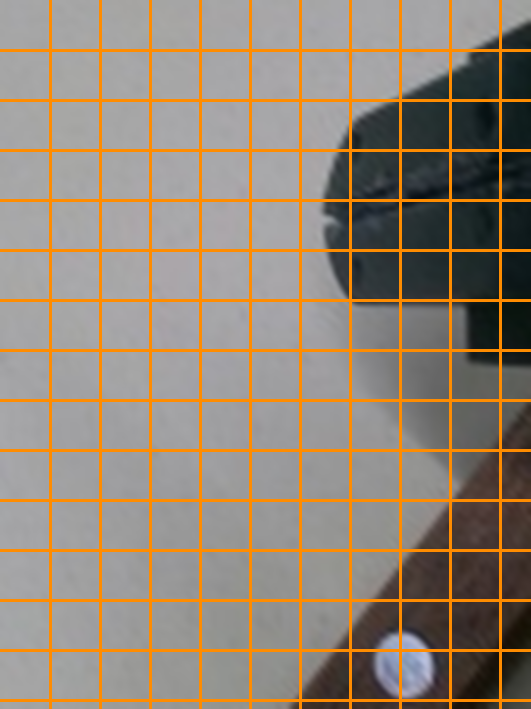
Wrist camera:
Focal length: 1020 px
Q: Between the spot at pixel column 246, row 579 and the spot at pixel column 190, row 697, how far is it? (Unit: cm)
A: 1.5 cm.
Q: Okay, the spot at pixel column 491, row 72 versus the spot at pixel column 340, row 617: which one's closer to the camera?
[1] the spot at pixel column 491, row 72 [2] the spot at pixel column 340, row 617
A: [1]
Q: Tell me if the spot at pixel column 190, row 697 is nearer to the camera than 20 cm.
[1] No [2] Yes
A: [2]
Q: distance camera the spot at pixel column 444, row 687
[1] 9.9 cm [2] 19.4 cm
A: [1]
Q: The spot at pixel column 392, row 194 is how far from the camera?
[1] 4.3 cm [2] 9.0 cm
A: [2]
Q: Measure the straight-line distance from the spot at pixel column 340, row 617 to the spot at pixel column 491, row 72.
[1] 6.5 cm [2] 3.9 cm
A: [1]
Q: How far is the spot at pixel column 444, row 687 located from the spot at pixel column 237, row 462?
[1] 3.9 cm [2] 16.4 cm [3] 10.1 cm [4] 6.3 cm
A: [1]
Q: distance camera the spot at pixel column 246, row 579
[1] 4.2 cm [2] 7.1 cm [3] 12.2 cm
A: [3]
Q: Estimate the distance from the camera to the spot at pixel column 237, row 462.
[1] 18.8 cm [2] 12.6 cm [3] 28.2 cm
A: [2]
